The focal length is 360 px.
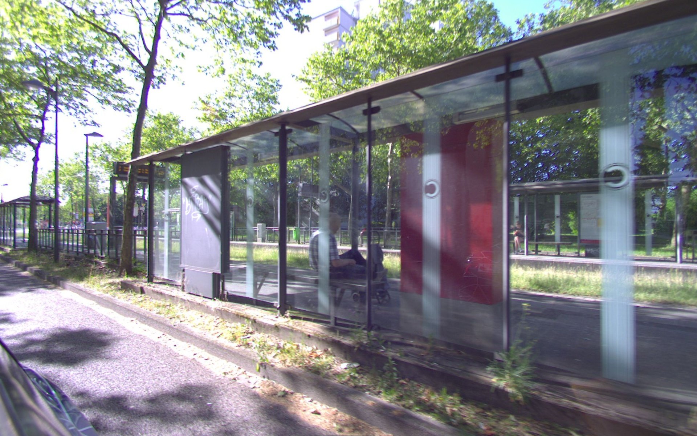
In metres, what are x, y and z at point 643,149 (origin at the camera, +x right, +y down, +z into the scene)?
(1.86, -0.41, 2.24)

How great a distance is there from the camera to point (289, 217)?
4.40m

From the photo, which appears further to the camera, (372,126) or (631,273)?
(372,126)

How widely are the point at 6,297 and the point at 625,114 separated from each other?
1069 centimetres

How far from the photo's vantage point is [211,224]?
5.47 m

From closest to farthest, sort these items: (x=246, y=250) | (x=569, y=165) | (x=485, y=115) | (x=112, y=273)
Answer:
(x=485, y=115) → (x=246, y=250) → (x=112, y=273) → (x=569, y=165)

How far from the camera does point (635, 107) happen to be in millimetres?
2206

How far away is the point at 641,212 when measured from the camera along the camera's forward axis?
223 cm

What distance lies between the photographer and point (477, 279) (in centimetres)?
878

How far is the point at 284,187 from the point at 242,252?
3.62 feet

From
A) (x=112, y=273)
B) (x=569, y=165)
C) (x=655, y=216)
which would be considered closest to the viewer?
(x=655, y=216)

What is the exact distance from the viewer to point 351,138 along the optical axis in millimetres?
5232

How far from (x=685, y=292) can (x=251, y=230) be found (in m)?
7.66

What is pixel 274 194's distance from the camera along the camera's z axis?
14.5 feet

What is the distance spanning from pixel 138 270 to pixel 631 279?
31.3ft

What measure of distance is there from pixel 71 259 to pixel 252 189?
482 inches

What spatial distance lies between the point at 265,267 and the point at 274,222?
4.93m

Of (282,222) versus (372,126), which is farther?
(282,222)

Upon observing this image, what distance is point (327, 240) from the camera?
4036 mm

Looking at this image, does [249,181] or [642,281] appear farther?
[249,181]

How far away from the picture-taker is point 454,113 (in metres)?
3.13

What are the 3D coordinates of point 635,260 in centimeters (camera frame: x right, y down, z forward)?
(180, 26, 223)

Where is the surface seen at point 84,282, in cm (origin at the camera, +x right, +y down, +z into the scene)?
(-585, 145, 819)
